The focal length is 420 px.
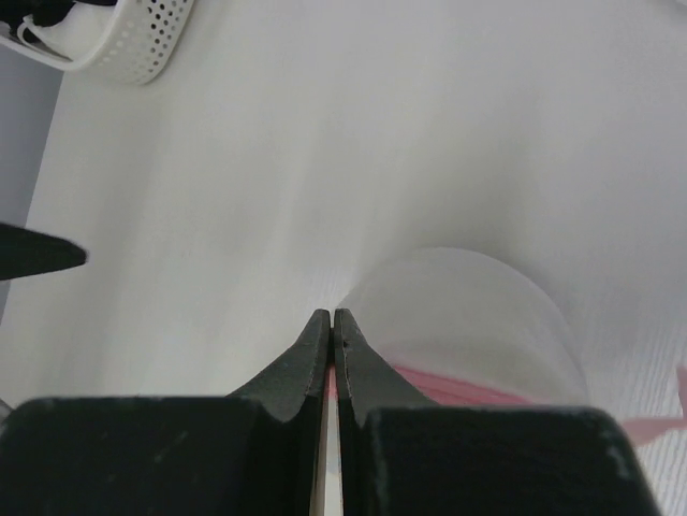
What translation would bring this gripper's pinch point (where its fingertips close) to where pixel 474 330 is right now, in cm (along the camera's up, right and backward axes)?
(-2.8, 9.5, -14.2)

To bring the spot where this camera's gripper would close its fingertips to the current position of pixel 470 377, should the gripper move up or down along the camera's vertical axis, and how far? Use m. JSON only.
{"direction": "down", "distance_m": 0.059}

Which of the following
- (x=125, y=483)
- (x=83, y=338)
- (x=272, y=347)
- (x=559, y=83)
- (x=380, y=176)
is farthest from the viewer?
(x=83, y=338)

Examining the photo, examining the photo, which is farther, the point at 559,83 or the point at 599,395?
the point at 559,83

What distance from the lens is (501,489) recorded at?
30 mm

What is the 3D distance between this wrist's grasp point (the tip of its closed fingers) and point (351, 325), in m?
0.03

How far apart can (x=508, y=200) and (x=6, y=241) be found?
28.3cm

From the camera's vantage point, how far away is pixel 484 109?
12.27 inches

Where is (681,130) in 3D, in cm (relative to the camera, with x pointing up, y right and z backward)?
(7.9, 20.5, -25.2)

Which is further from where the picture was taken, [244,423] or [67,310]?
[67,310]

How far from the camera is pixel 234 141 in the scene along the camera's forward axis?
17.07 inches

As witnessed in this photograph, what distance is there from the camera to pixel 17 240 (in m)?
0.16

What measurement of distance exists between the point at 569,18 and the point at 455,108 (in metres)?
0.09

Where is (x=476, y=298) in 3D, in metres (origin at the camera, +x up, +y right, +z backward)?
(-0.026, 0.093, -0.294)

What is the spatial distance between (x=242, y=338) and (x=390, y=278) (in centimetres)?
15.9

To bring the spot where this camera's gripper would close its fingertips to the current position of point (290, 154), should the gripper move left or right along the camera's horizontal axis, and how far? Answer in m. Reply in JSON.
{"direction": "left", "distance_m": 0.046}

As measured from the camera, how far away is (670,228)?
248 mm

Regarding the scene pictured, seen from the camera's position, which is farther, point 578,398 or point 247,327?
point 247,327

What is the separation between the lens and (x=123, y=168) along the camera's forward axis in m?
0.52

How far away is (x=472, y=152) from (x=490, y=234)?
0.06 metres

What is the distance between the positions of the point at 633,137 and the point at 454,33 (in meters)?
0.15

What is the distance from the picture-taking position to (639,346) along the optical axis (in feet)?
0.81

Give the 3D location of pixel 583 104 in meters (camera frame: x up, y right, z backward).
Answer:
(0.105, 0.161, -0.280)

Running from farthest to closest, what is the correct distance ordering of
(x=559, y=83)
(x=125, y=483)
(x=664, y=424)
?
(x=559, y=83), (x=664, y=424), (x=125, y=483)

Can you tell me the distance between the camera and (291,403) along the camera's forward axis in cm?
7.1

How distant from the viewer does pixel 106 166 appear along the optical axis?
0.54 metres
